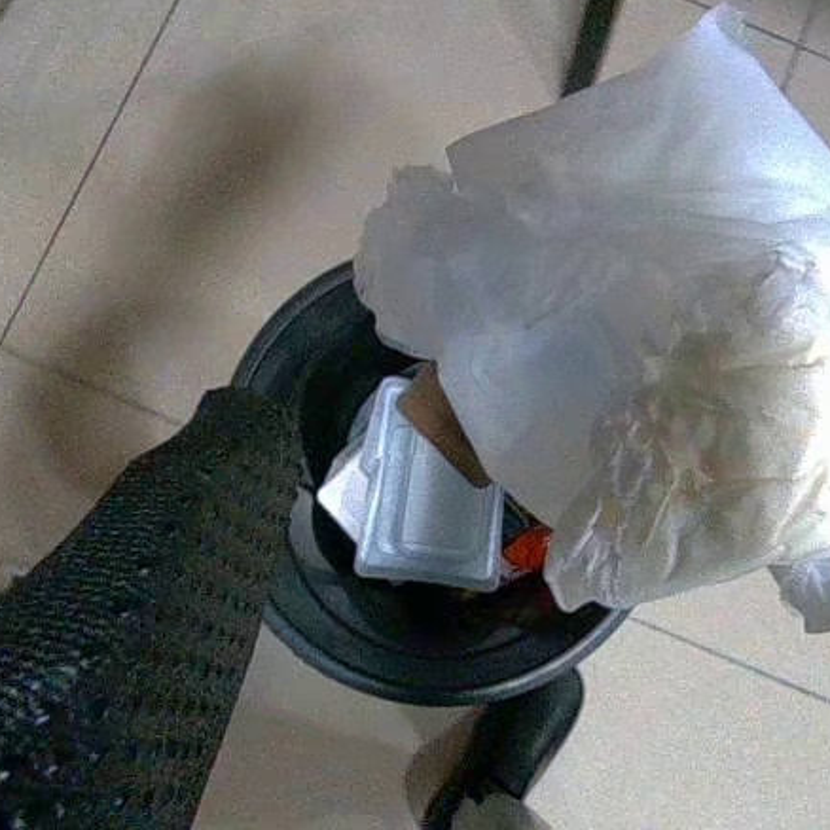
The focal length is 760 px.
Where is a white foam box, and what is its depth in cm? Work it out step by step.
Pixel: (429, 520)
Edges: (349, 435), (477, 592)
Size in pixels = sqrt((477 - 349)^2 + (592 - 435)^2) = 203 px
Real size ≈ 15.0 cm
Distance = focal length * real size / size in pixels = 760 * 15.0 / 203 = 56.2 cm
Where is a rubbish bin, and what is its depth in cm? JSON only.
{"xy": [285, 613], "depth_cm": 40.2}
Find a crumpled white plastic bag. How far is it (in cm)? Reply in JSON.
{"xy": [656, 395], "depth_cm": 7.2}
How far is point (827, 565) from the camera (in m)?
0.076
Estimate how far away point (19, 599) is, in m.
0.061
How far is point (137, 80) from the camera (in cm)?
68.9
